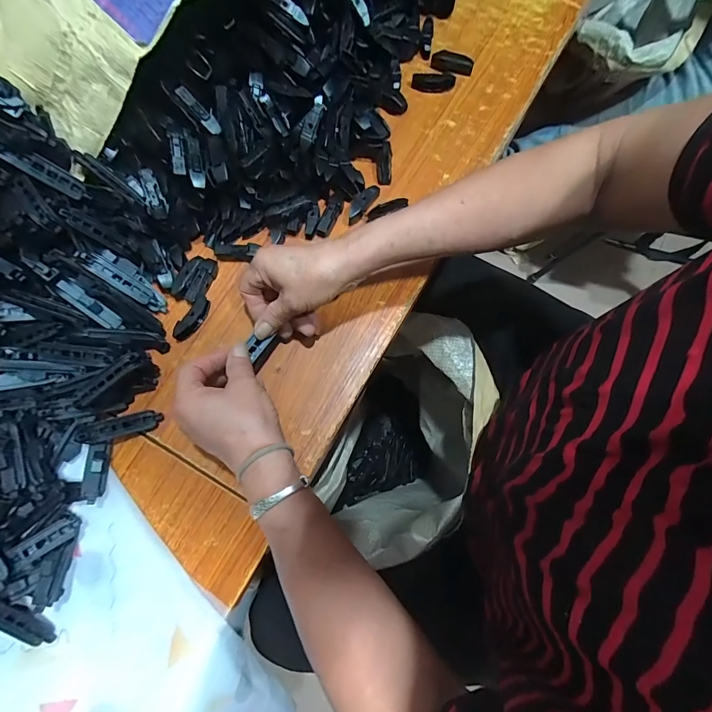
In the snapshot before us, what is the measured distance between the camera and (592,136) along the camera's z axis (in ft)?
0.928

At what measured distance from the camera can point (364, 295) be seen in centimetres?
40.3

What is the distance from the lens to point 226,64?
1.314ft

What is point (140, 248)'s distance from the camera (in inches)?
14.95

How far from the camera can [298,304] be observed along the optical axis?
33.5 centimetres

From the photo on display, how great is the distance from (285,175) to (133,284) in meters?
0.194

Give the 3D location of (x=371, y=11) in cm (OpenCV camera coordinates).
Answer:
(1.9, -41.0, 45.3)

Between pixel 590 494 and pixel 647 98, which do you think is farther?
pixel 647 98

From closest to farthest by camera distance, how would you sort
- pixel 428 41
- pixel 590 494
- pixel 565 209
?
pixel 590 494 → pixel 565 209 → pixel 428 41

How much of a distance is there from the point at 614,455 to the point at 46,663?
482mm

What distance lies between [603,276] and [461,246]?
36.25 inches

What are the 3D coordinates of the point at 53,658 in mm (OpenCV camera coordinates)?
(-263, 263, 314)

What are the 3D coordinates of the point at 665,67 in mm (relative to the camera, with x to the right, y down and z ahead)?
(454, -423, 545)

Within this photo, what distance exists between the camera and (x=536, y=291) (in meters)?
0.517

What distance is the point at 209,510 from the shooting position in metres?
0.350

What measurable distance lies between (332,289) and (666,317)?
237 mm

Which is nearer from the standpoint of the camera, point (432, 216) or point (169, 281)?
point (432, 216)

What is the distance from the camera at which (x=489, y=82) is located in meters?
0.473

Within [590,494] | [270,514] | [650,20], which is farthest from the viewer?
[650,20]

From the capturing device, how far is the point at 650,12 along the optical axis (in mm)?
599

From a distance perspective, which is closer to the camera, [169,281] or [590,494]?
[590,494]

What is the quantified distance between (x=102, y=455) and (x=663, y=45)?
2.915 ft

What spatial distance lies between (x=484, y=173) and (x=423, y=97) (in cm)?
24.4
